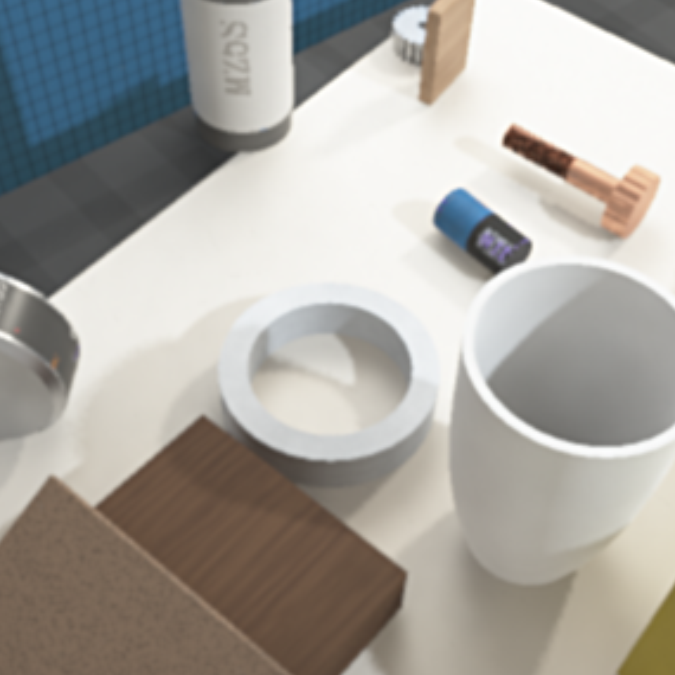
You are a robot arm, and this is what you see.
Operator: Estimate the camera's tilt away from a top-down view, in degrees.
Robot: 38°
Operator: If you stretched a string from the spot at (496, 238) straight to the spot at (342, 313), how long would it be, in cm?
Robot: 9.1cm
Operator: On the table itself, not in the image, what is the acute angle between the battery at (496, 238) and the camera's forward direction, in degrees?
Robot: 43°
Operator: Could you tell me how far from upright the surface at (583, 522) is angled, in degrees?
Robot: 3°
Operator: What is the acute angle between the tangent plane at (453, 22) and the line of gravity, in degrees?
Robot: 1°
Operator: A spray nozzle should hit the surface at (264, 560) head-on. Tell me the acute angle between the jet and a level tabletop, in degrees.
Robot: 90°
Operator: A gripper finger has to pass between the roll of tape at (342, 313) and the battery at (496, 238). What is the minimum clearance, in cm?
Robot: 6.0cm
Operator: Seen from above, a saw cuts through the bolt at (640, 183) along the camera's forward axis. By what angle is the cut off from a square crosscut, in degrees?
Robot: 39°
